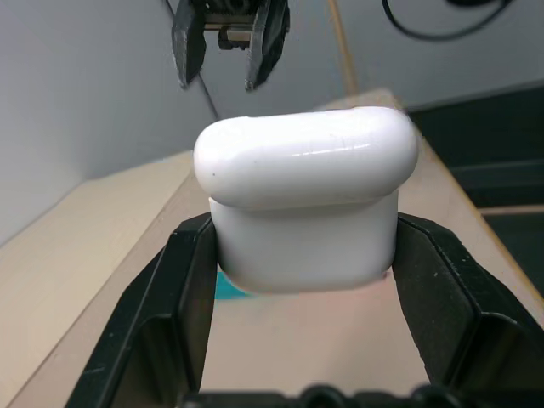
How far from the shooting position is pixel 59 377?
0.273m

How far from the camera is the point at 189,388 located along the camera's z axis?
6.9 cm

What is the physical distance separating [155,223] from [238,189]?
43.4 centimetres

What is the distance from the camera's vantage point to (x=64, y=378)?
270mm

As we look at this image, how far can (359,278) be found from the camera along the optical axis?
0.089m

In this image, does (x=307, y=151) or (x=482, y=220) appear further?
(x=482, y=220)

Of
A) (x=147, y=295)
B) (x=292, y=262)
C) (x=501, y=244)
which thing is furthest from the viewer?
(x=501, y=244)

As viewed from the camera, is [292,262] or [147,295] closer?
[147,295]

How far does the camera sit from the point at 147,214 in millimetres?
516

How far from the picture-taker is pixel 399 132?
0.072 m

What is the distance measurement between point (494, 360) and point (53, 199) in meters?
0.891

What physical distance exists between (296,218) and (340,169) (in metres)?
0.019

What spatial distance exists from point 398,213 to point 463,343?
1.57 inches

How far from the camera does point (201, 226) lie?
0.085 metres

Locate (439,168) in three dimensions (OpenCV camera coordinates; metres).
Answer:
(0.170, -0.038, 0.339)

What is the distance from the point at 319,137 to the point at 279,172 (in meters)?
0.011

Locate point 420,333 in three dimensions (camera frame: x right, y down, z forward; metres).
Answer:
(0.034, 0.030, 0.077)

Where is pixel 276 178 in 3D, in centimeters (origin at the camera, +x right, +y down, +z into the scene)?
(0.1, -0.6, 7.2)

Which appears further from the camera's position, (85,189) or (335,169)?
(85,189)

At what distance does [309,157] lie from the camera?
0.071 m

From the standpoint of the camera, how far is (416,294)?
3.12 inches

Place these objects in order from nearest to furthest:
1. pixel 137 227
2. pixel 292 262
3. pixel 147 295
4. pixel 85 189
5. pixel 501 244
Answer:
pixel 147 295, pixel 292 262, pixel 501 244, pixel 137 227, pixel 85 189
